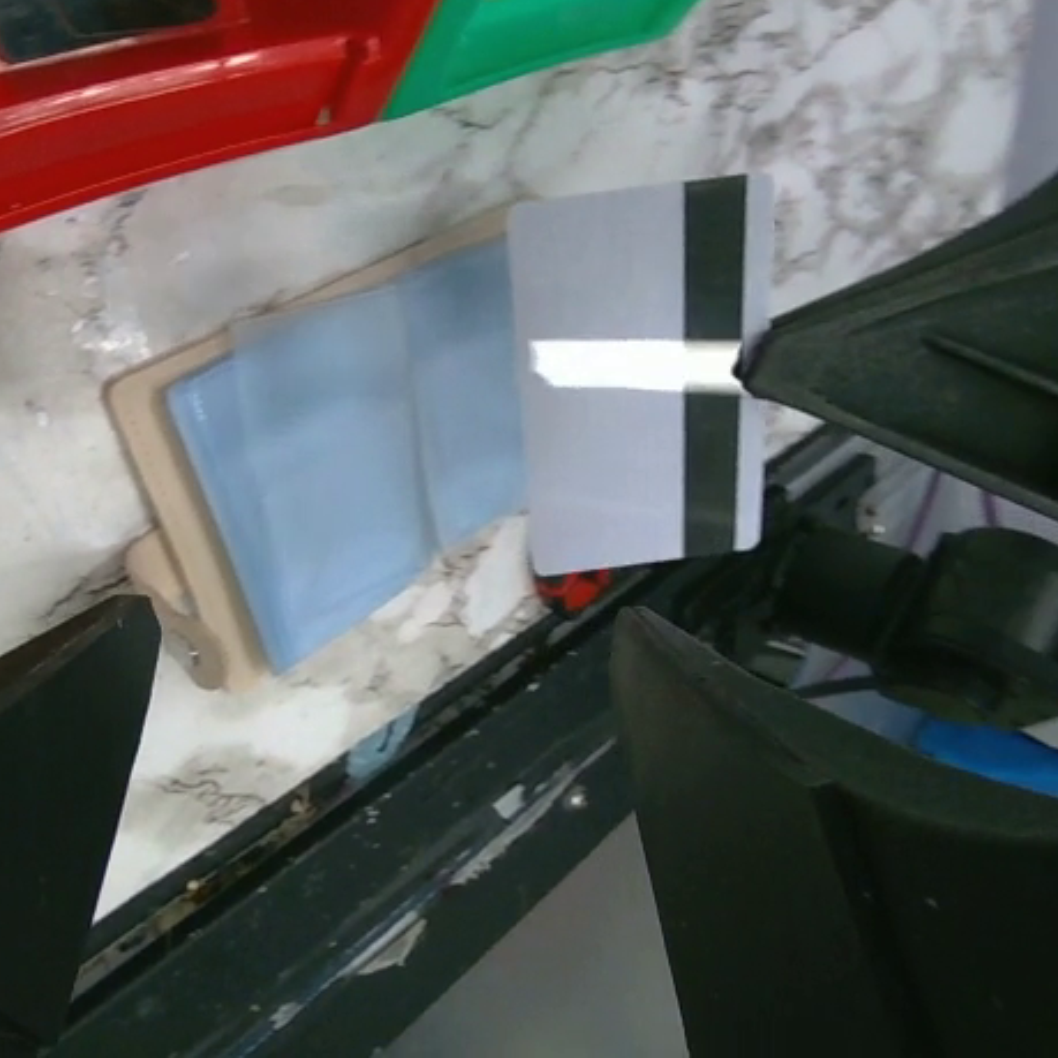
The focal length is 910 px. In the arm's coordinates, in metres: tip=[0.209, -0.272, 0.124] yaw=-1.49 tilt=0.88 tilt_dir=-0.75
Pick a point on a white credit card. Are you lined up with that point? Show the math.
White credit card: pixel (639, 284)
Spot straight below the gripper: (93, 485)
Error right in the image: about 0.080 m
Error up in the image: about 0.051 m
Image right, in the arm's axes = (cos(yaw), sin(yaw)) = (cos(-1.49), sin(-1.49)) = (0.081, -0.997)
Image up, in the arm's axes = (-sin(yaw), cos(yaw)) = (0.997, 0.081)
Move = error right * image right + error up * image up = 0.080 * (0.081, -0.997) + 0.051 * (0.997, 0.081) = (0.057, -0.076) m
Target = tip + move = (0.209, -0.272) + (0.057, -0.076) = (0.266, -0.348) m
Length of the move = sqrt(0.057^2 + (-0.076)^2) = 0.095 m
Lined up (within 0.02 m)? 0.095 >= 0.02, so no
